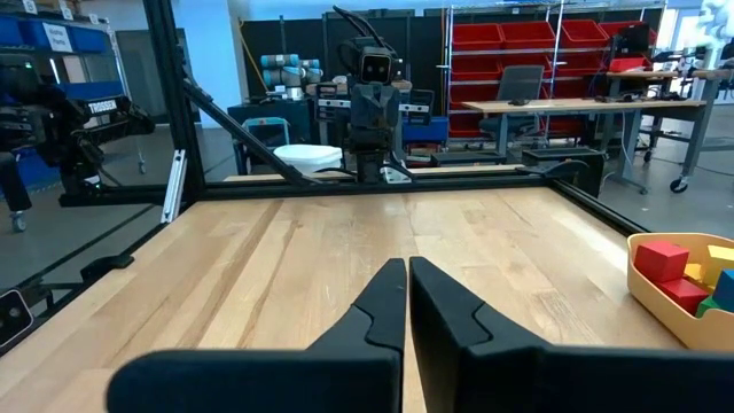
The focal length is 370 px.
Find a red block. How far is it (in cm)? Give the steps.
Position in the image: (661, 258)
Endpoints: (654, 282), (666, 241)
Span in pixels = √((666 - 654)² + (282 - 241)²) = 43 px
Physical span ≈ 4.4 cm
Distance = focal length · physical span / span in pixels = 370 · 4.4 / 43 = 37.9 cm
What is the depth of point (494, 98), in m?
3.954
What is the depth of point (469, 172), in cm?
82.3
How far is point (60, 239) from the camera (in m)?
2.760
